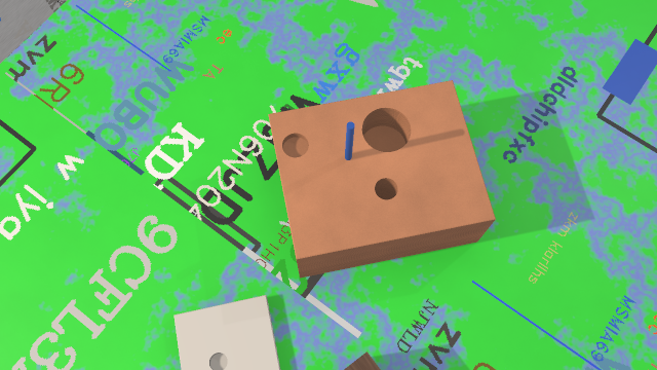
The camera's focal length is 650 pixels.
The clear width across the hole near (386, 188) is 1.6 centimetres.
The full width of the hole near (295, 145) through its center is 1.8 centimetres.
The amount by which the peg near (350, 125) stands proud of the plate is 5.0 centimetres.
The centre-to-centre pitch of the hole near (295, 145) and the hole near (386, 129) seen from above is 6.4 centimetres.
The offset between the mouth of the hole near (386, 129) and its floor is 3.0 centimetres.
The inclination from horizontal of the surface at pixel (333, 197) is 0 deg.
